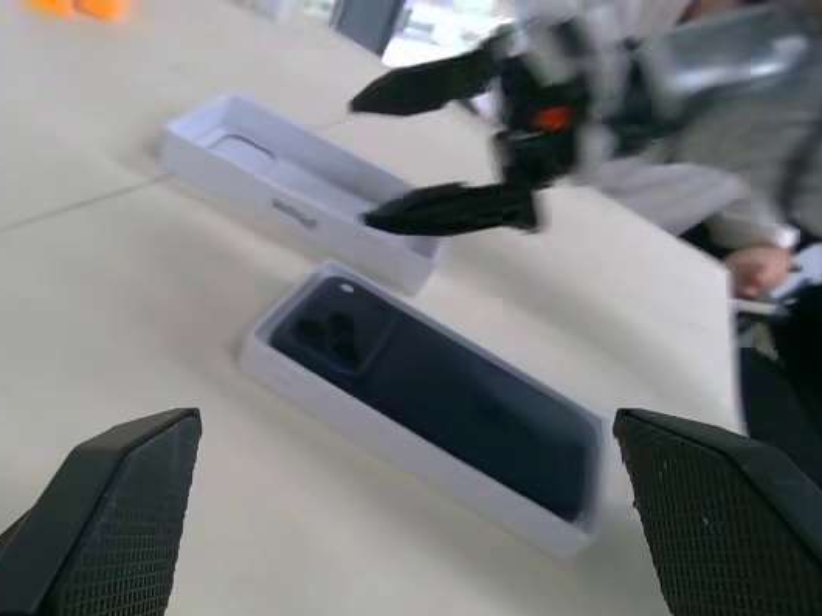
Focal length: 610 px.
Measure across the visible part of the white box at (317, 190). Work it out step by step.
True size: about 17.8 cm
Edge pixels: (177, 120), (443, 254)
Apparent size = sqrt((443 - 177)^2 + (254 - 120)^2) = 298 px
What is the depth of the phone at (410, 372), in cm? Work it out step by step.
True size: about 15.7 cm
Edge pixels: (296, 309), (591, 474)
Apparent size = sqrt((591 - 296)^2 + (474 - 309)^2) = 338 px
Distance = focal length * true size / apparent size = 610 * 15.7 / 338 = 28.3 cm
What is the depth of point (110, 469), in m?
0.072
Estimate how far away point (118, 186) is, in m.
0.319
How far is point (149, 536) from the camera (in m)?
0.079
